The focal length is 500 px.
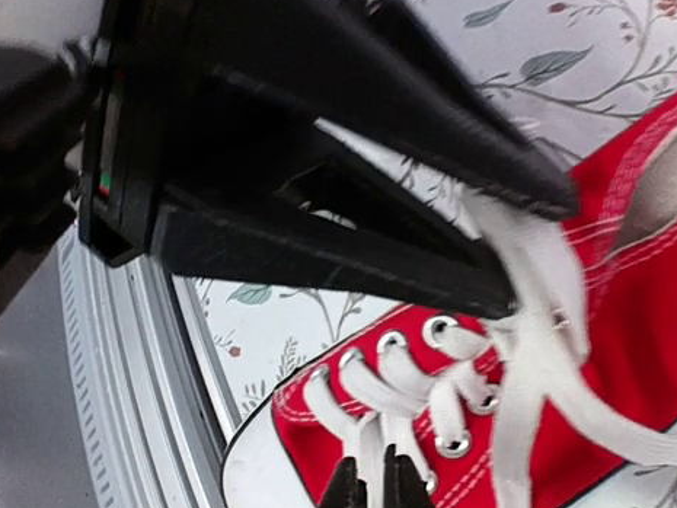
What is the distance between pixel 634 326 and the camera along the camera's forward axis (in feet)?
0.36

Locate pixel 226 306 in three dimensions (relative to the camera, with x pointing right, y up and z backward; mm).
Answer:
(-60, -28, -260)

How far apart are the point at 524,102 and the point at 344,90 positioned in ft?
0.41

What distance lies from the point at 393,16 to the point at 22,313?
54.6cm

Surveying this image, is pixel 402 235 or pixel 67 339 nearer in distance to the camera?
pixel 402 235

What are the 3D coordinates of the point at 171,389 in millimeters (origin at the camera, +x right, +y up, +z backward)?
(-99, -80, -275)

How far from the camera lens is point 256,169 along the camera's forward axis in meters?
0.11

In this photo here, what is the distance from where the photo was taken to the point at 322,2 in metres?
0.07

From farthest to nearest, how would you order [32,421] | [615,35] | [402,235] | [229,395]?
[32,421] > [229,395] > [615,35] > [402,235]

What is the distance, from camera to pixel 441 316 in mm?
123

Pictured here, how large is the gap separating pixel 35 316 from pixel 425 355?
0.47 m

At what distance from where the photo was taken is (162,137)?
0.09m

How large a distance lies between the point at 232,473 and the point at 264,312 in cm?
9.0

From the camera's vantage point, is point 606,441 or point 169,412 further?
point 169,412

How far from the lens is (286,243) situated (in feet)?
0.32

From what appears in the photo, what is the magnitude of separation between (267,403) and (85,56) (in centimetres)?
12.7

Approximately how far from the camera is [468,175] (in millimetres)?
86

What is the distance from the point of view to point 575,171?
0.11 m

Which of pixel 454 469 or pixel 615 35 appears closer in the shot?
pixel 454 469

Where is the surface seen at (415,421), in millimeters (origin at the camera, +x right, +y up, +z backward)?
(21, -48, -134)

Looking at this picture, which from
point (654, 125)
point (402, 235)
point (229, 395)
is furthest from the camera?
point (229, 395)

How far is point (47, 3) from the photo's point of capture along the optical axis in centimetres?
7.3

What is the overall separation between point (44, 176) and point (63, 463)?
38.9cm
